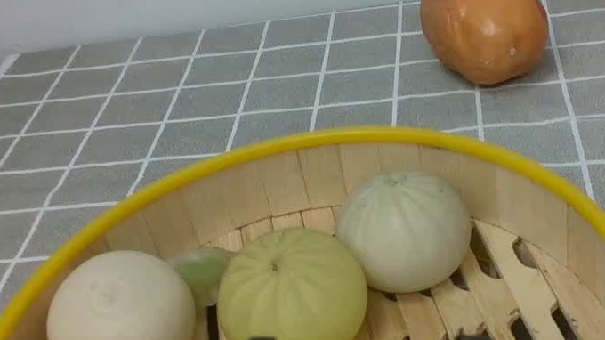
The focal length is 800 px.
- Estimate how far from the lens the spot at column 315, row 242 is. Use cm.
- ~28.0 cm.
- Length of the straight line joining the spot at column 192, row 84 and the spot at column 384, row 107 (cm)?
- ~11.7 cm.
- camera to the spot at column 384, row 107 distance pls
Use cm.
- ~40.0 cm.
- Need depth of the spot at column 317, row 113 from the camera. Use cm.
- ~40.7 cm.
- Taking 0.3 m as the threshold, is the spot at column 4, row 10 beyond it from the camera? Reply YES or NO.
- YES.
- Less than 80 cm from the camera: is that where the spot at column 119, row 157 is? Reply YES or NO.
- YES.
